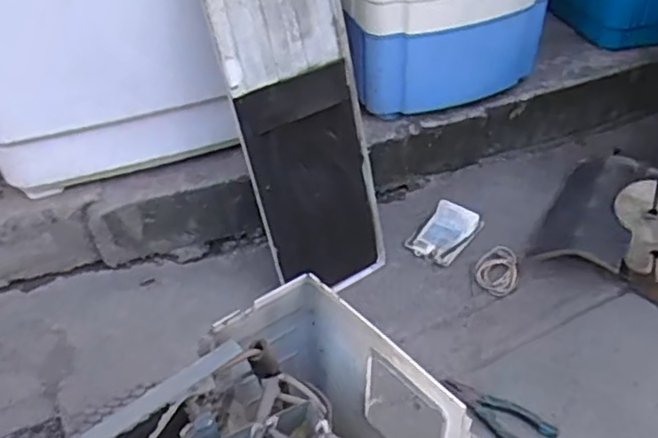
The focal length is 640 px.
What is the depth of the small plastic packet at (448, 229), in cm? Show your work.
Opposite edges: (465, 207), (423, 258)
Physical size: about 14.4 cm
Size in pixels = sqrt((465 - 423)^2 + (258 - 207)^2) = 66 px
Distance = focal length * physical size / size in pixels = 640 * 14.4 / 66 = 139.6 cm
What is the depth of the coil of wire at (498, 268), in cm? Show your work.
Opposite edges: (499, 245), (499, 298)
Physical size: about 10.7 cm
Size in pixels = 298 - 245 = 53 px
Distance = focal length * physical size / size in pixels = 640 * 10.7 / 53 = 129.2 cm
